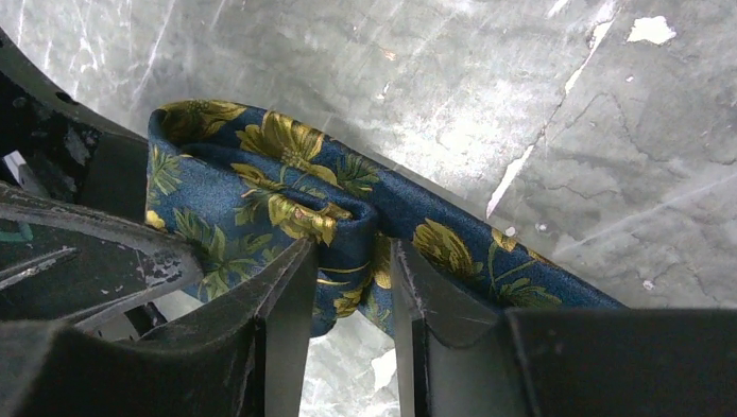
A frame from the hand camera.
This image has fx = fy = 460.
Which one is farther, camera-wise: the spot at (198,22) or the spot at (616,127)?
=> the spot at (198,22)
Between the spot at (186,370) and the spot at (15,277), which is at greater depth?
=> the spot at (15,277)
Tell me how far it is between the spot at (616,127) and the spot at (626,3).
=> 2.8 cm
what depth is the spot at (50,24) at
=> 29.8 cm
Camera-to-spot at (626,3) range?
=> 10.1 cm
